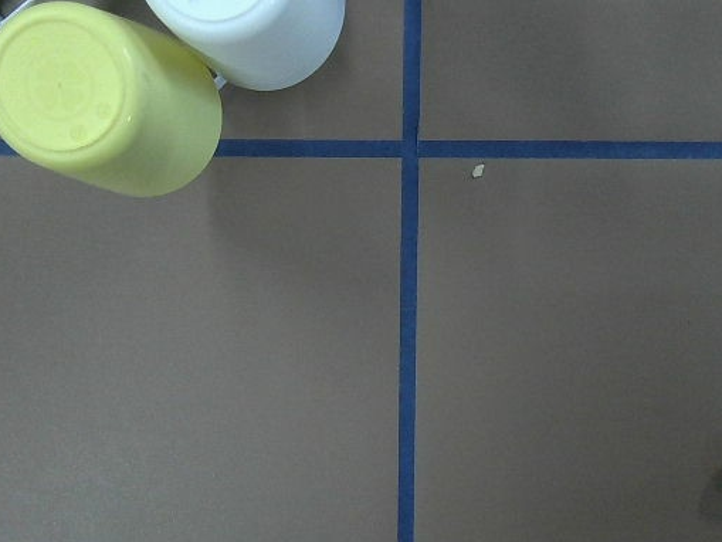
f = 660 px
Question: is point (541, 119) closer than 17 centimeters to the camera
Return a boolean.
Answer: false

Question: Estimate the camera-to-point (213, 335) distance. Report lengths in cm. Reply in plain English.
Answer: Depth: 39.5 centimeters.

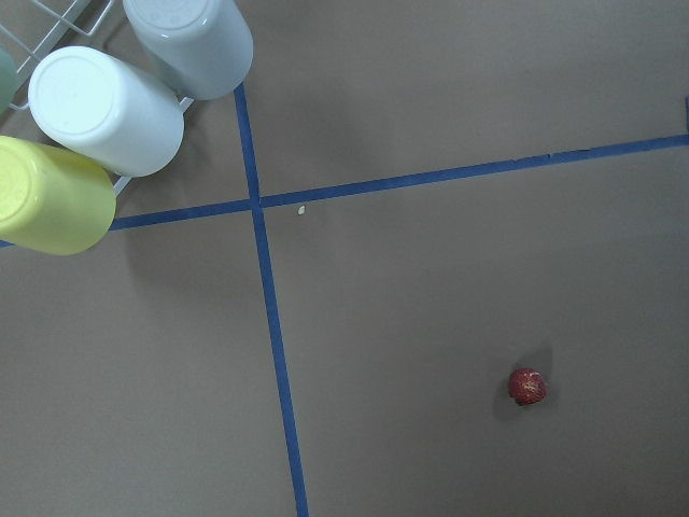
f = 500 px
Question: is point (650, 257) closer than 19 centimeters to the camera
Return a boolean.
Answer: false

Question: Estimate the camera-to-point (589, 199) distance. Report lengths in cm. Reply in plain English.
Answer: Depth: 44.6 centimeters.

